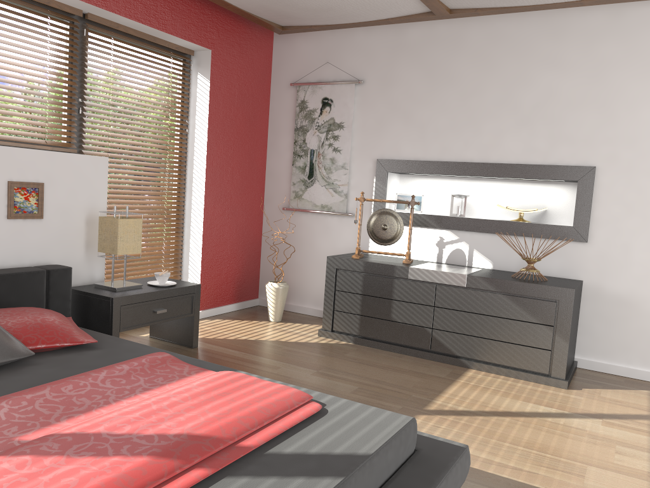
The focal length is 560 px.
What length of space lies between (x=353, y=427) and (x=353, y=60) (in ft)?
11.4

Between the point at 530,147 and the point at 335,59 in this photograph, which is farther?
the point at 335,59

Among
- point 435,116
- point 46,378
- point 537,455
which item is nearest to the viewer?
point 46,378

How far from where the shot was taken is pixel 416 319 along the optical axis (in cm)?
385

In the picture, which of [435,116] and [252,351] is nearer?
[252,351]

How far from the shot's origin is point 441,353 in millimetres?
3797

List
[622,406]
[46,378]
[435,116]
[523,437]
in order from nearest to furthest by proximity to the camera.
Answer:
[46,378]
[523,437]
[622,406]
[435,116]

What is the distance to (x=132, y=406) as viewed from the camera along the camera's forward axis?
179 centimetres

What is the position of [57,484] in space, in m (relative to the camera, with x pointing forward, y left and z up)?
(1.31, 0.62, -0.56)

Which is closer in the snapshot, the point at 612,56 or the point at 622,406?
the point at 622,406

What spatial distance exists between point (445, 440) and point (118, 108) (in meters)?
3.05

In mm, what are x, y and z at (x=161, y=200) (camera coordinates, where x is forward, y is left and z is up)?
(4359, 1266, 337)

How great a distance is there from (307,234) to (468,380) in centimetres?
202

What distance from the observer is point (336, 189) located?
15.5 ft

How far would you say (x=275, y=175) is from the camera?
16.6 ft

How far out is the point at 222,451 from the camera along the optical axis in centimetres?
159

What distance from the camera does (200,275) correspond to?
4.49 m

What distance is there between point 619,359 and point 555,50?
2.13 meters

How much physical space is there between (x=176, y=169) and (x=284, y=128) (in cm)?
106

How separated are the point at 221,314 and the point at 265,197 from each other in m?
1.13

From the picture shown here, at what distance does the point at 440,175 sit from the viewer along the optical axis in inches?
172

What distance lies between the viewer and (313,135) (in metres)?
4.81

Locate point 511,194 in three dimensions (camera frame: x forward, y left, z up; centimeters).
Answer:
(429, -142, 37)
